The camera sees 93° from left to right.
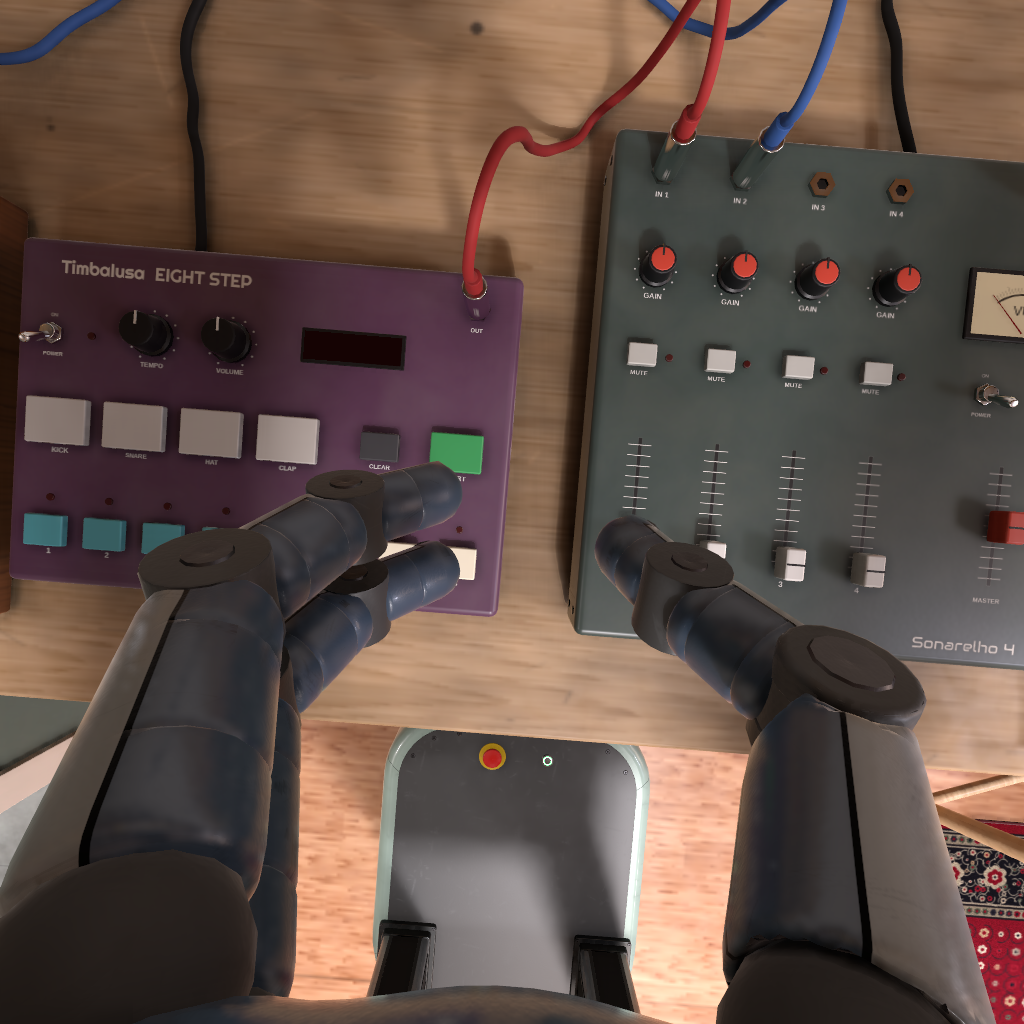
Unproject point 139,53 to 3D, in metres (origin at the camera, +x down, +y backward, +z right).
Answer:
(-0.296, -0.311, -0.240)

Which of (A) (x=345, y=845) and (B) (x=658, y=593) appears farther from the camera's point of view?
(A) (x=345, y=845)

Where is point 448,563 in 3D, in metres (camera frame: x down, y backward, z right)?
(0.013, -0.126, -0.017)

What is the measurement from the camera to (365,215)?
31.5cm

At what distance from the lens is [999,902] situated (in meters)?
1.13

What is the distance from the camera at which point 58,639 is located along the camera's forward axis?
324 mm

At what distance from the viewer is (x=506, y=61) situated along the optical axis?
0.31m

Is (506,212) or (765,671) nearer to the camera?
(765,671)

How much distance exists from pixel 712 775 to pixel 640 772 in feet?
1.26

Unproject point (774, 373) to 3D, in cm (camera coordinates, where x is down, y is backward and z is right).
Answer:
(-7.9, -27.4, 14.9)

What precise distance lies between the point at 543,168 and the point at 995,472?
1.074ft

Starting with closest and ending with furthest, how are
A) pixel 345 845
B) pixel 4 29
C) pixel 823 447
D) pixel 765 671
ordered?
pixel 765 671 → pixel 823 447 → pixel 4 29 → pixel 345 845

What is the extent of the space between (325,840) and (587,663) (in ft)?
3.77

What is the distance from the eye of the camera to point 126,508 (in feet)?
0.92

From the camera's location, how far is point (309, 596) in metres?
0.09

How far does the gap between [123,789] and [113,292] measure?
0.34 m

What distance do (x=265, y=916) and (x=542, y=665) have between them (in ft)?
0.92

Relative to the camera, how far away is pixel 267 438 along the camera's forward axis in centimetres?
27.4

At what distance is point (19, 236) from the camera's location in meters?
0.30

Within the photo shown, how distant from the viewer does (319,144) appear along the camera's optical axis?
12.32 inches

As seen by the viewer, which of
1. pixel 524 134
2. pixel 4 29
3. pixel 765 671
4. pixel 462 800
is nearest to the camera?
pixel 765 671

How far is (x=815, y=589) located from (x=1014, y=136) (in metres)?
0.33
